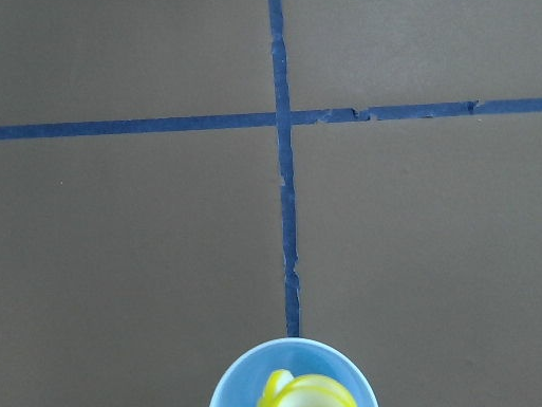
> What's the distance to pixel (89, 94) from the camera position? Use inches. Answer in JSON.
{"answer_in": 13.6}
> What's the distance to pixel (328, 243) from the camera position? Use inches. Answer in JSON.
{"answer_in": 12.5}
> What's the distance to pixel (76, 28) from the camera position? Use inches. Answer in JSON.
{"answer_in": 14.1}
> What's the distance to pixel (504, 254) from the camera position? Use inches. Answer in JSON.
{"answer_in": 12.4}
> What's the distance to pixel (470, 73) from the camera position? Use inches. Answer in JSON.
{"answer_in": 13.5}
> What's the distance to pixel (244, 160) from the camera position? Use inches. Answer in JSON.
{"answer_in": 13.1}
